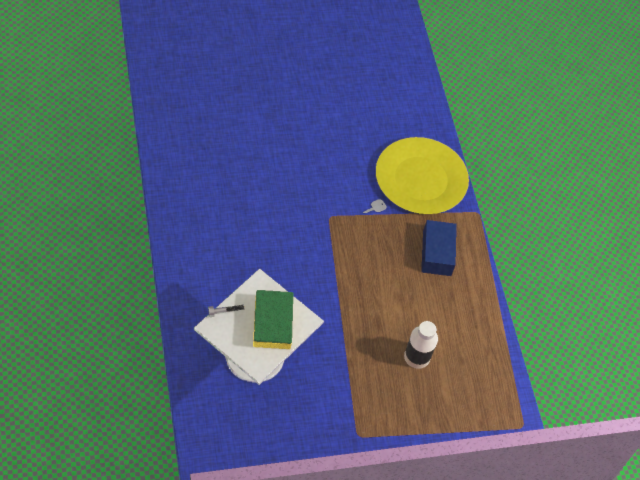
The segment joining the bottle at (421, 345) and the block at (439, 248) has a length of 0.24 meters.
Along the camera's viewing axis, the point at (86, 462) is 2.96 meters out.
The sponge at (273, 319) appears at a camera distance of 2.08 meters.
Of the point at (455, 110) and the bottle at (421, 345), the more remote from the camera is the point at (455, 110).
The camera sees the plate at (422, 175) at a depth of 2.46 meters.
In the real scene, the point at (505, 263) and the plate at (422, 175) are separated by 1.01 meters, point to point.
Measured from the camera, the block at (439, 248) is 2.32 meters away.
